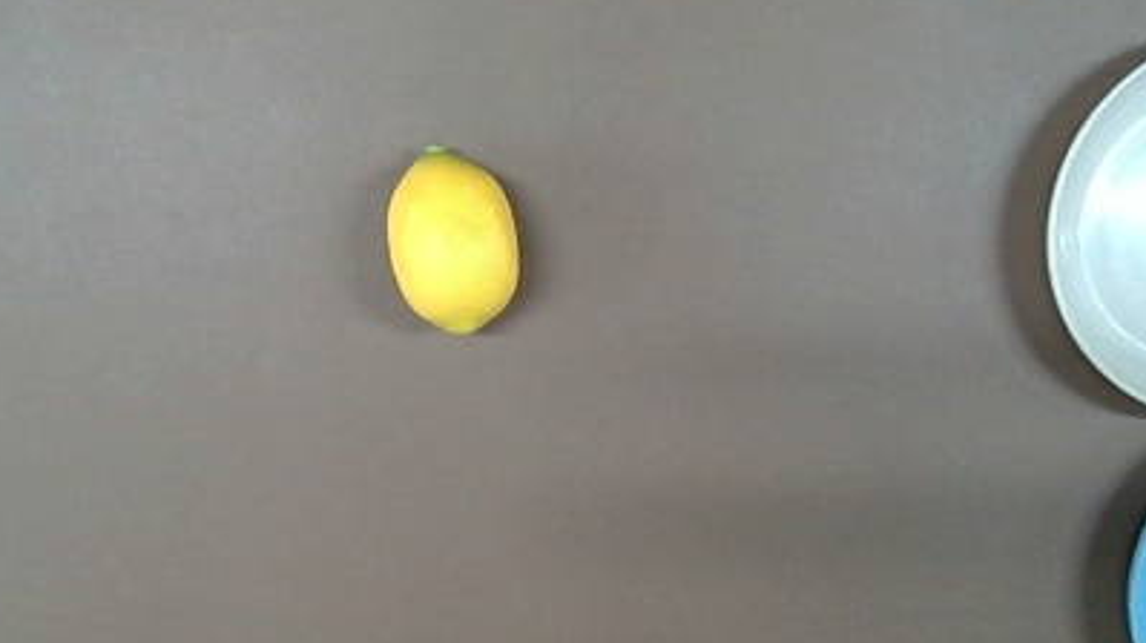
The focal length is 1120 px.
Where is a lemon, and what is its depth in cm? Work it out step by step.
Location: (449, 208)
Edge pixels: (453, 153), (453, 331)
Size in the image = 331 − 153 = 178 px
Real size ≈ 8.6 cm
Distance = focal length × real size / size in the image = 1120 × 8.6 / 178 = 54.1 cm
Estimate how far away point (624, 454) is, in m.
0.59
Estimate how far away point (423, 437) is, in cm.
59.4
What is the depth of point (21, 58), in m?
0.57
